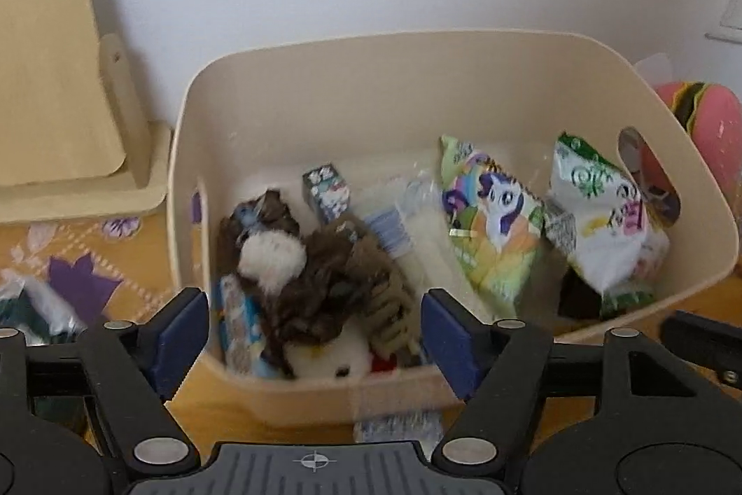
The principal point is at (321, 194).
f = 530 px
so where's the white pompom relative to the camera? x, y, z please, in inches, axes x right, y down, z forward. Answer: (-0.3, 1.8, 11.0)
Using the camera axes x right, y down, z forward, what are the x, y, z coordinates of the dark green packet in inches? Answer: (-6.5, 2.9, 10.6)
